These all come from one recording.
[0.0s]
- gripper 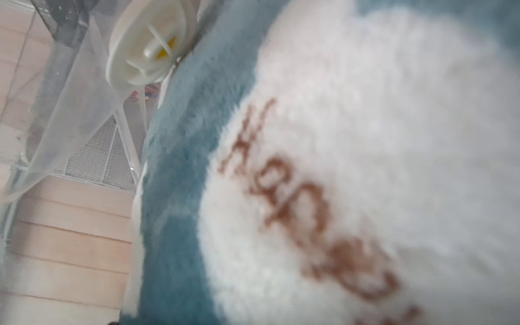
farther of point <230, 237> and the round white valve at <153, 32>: round white valve at <153, 32>
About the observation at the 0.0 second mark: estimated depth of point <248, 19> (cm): 10
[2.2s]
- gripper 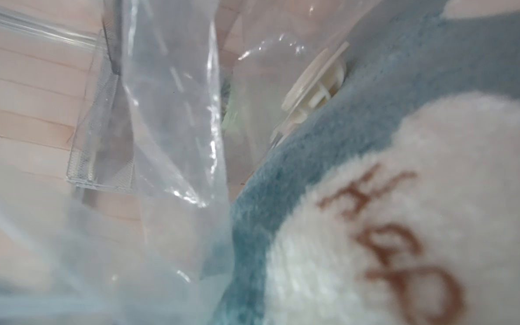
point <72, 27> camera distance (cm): 71
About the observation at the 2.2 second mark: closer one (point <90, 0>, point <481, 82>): point <481, 82>
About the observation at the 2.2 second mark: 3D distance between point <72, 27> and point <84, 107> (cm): 19
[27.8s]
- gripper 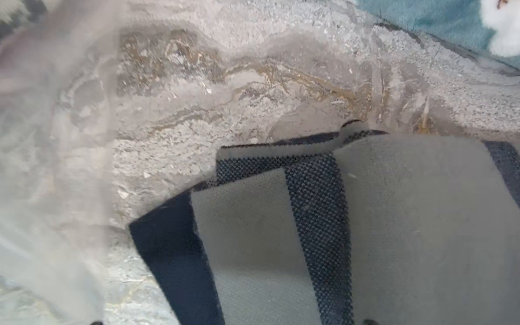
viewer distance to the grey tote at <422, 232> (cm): 15
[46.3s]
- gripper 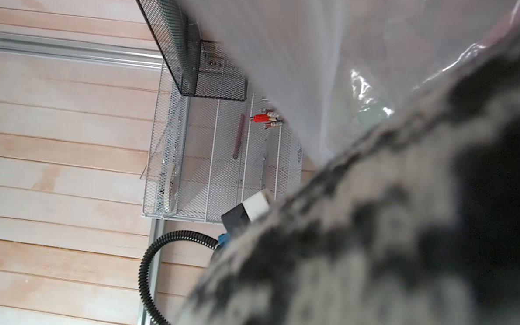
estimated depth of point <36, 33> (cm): 69
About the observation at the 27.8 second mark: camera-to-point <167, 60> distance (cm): 21
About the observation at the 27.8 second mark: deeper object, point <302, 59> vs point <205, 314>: point <302, 59>
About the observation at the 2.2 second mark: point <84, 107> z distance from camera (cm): 73
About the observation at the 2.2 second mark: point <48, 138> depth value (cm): 69
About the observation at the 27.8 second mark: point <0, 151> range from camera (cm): 19
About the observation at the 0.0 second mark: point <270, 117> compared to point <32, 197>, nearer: point <270, 117>
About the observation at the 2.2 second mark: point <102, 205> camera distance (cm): 70
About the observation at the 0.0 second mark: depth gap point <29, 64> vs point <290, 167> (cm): 58
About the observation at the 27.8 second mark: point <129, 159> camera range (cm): 20
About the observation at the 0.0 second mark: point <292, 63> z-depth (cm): 7
